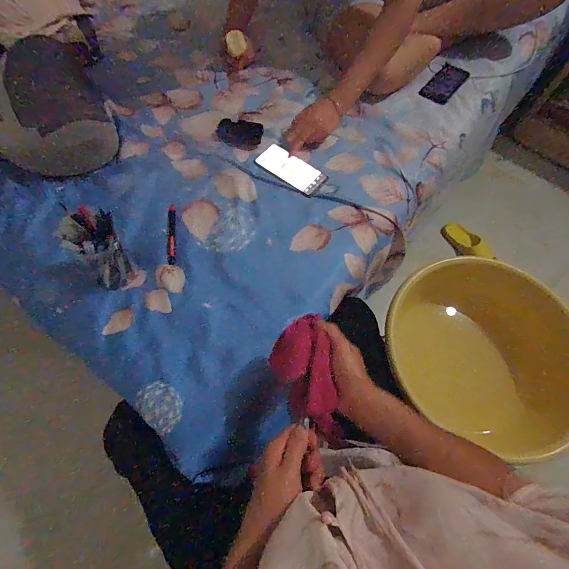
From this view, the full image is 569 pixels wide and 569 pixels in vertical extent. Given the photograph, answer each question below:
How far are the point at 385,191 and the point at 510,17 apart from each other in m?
0.793

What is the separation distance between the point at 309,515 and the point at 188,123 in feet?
2.730

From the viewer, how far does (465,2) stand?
1001 millimetres

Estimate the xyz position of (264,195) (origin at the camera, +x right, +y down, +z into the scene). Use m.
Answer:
(-0.043, -0.195, 0.719)

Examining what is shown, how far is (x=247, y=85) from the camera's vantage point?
882mm

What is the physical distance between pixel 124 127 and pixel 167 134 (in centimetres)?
10.4

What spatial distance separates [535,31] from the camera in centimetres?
98.7

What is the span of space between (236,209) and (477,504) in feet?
1.978

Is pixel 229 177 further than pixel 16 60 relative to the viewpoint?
No

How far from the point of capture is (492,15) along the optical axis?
99.9 centimetres

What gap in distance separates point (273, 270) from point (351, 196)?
0.245 metres

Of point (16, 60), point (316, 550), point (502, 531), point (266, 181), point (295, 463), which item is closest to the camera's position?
point (502, 531)

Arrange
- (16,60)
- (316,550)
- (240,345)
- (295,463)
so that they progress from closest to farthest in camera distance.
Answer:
1. (316,550)
2. (295,463)
3. (240,345)
4. (16,60)

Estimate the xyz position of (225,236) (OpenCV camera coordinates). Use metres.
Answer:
(-0.119, -0.098, 0.665)

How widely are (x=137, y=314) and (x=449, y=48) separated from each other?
1.191m

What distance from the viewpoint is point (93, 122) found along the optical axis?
79.0 cm

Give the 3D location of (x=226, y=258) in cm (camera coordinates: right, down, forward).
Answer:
(-11.4, -5.1, 64.6)

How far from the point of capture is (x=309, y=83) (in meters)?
0.867

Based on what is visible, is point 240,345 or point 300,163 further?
point 300,163

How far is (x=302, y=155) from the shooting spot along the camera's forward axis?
2.527ft

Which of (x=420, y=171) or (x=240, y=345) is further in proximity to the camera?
(x=420, y=171)

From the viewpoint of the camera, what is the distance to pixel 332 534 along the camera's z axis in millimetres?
284

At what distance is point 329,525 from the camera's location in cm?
29.3
